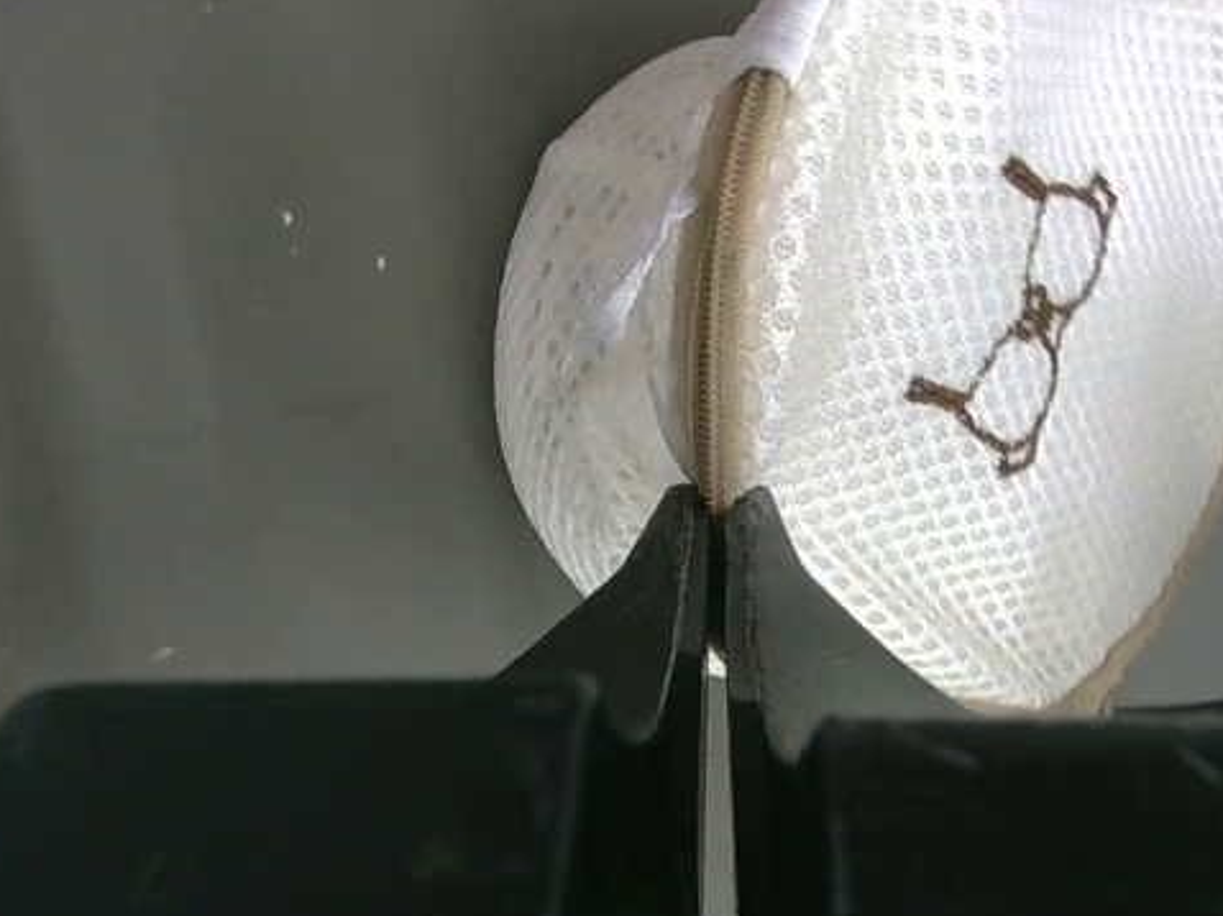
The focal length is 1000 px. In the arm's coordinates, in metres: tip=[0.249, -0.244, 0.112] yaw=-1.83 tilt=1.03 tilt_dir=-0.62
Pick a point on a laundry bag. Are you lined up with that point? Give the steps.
Laundry bag: at (922, 254)
Where the gripper would land if lowered vertically: (616, 499)
Offset right in the picture ≈ 0.038 m
Offset up in the picture ≈ 0.041 m
Picture right, in the arm's axes = (cos(yaw), sin(yaw)) = (cos(-1.83), sin(-1.83)) = (-0.256, -0.967)
Picture up, in the arm's axes = (-sin(yaw), cos(yaw)) = (0.967, -0.256)
Move = offset right · picture right + offset up · picture up = 0.038 · (-0.256, -0.967) + 0.041 · (0.967, -0.256) = (0.030, -0.047) m
Goal = tip + move = (0.249, -0.244) + (0.030, -0.047) = (0.279, -0.291) m
Distance to move = √(0.030² + (-0.047)²) = 0.056 m
Lined up (within 0.02 m)? 0.056 ≥ 0.02, so no
